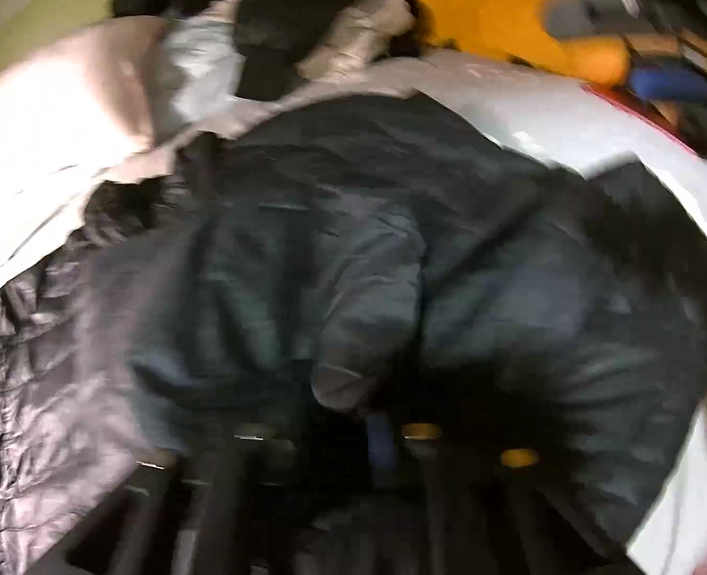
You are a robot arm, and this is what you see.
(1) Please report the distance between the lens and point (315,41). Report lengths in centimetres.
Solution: 43.1 cm
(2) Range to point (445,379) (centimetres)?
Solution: 11.6 cm
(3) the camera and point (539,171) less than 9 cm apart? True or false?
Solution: false
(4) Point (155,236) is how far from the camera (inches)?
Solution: 8.7 in
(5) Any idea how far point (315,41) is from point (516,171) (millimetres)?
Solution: 450 mm
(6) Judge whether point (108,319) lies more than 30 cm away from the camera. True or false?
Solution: false
